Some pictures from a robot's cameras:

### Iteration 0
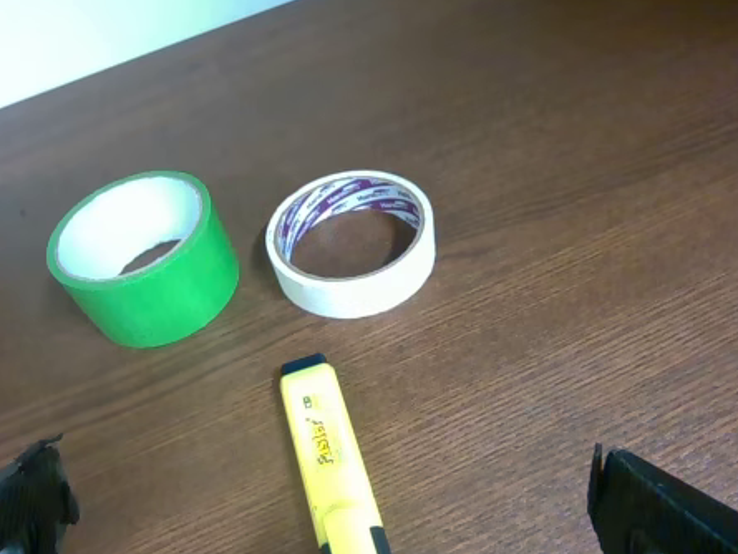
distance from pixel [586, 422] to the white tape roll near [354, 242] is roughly 6.1 in
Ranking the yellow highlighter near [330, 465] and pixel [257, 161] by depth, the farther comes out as pixel [257, 161].
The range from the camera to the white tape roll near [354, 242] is 12.4 in.
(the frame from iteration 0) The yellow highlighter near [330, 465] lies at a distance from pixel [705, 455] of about 5.7 in.

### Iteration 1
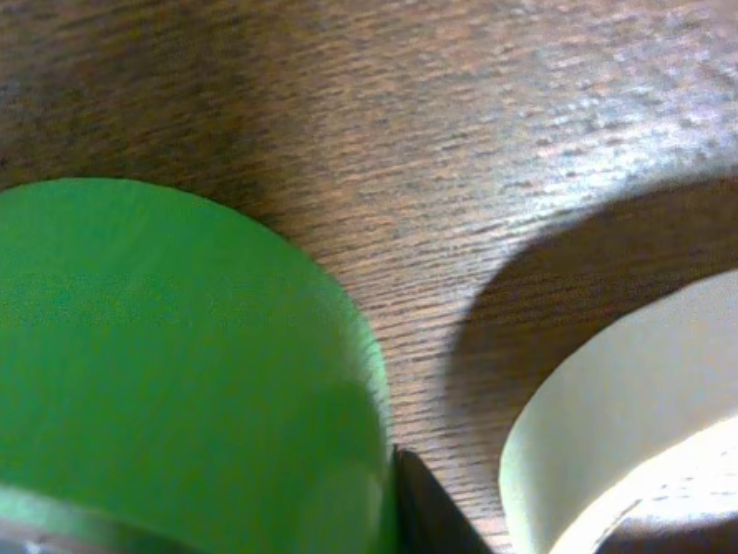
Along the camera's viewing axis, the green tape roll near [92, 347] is 2.1 in out.

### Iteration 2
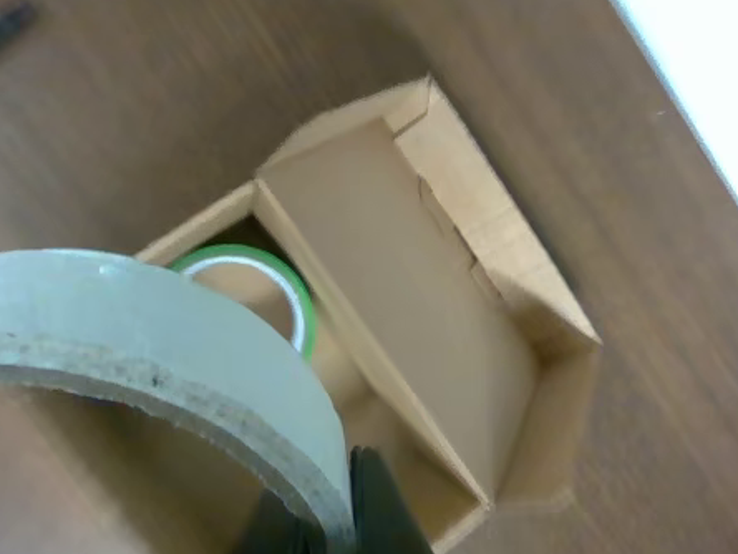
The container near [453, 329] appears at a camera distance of 11.9 in.
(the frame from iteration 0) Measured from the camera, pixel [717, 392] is 9.0 in away.
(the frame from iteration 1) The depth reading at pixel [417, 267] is 3.4 in.
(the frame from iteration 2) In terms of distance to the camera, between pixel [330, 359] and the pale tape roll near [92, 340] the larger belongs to pixel [330, 359].
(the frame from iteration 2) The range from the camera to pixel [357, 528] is 2.7 in.
